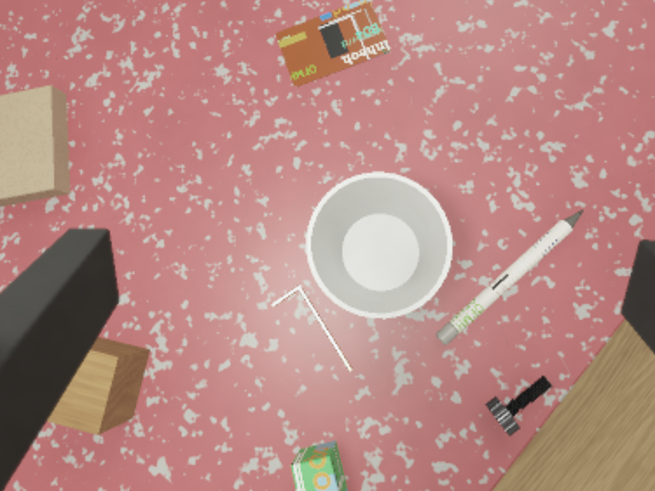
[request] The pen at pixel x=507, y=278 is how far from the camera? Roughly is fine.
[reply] 394 millimetres
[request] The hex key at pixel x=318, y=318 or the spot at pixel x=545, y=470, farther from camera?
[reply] the spot at pixel x=545, y=470
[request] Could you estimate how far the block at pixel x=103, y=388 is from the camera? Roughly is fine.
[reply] 380 millimetres
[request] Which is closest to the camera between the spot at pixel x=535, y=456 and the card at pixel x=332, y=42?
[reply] the card at pixel x=332, y=42
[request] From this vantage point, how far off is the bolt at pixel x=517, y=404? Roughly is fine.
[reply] 381 millimetres
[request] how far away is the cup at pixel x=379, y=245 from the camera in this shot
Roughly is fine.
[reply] 412 millimetres
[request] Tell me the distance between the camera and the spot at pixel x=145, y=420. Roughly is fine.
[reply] 427 millimetres
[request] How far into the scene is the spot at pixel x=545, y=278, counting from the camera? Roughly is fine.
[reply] 401 millimetres
